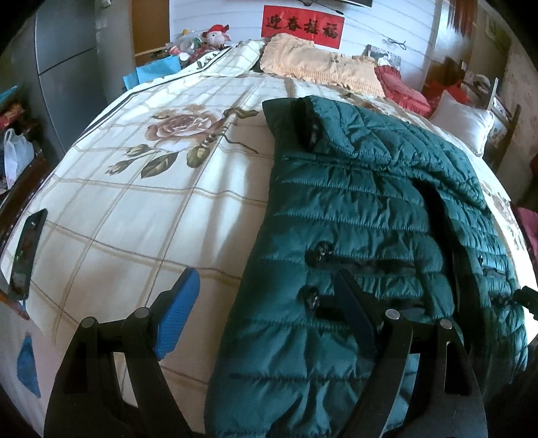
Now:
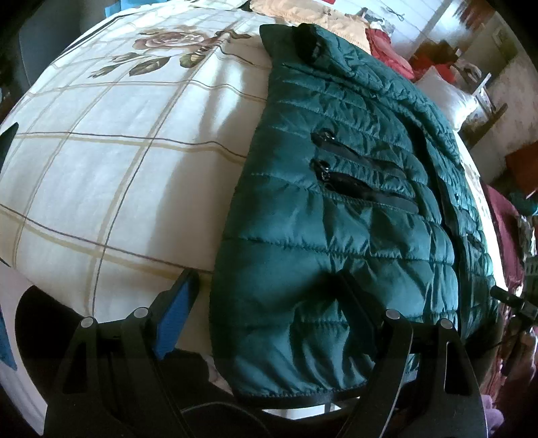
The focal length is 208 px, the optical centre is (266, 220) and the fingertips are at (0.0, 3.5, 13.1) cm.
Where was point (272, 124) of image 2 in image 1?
[262, 254]
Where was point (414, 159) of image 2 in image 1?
[428, 242]
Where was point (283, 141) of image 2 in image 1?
[272, 273]
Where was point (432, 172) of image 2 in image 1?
[449, 248]
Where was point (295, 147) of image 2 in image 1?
[284, 277]
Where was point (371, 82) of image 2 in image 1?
[377, 157]
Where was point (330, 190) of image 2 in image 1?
[318, 318]
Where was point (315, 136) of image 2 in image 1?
[310, 255]
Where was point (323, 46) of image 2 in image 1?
[321, 129]
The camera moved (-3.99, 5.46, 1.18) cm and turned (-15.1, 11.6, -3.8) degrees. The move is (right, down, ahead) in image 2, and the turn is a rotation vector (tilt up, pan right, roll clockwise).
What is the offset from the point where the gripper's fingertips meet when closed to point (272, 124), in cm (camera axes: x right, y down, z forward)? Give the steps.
Same point in image 1: (262, 254)
Lens distortion: too large to triangulate
Depth ≈ 14.7 cm
Right of the camera ≈ 0.5 cm
Down from the camera ≈ -7.3 cm
Offset = (right, down, depth) - fingertips = (0.5, -7.3, 14.7) - (0.0, 3.5, 13.1) = (0.5, -10.8, 1.6) cm
Would the fingertips close on that exact spot? no
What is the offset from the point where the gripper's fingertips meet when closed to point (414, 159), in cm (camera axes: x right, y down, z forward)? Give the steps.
Same point in image 1: (428, 242)
Lens distortion: too large to triangulate
Depth ≈ 18.7 cm
Right of the camera ≈ 17.2 cm
Down from the camera ≈ -7.1 cm
Offset = (right, down, depth) - fingertips = (17.2, -7.1, 18.7) - (0.0, 3.5, 13.1) = (17.2, -10.6, 5.6) cm
Would the fingertips close on that exact spot? no
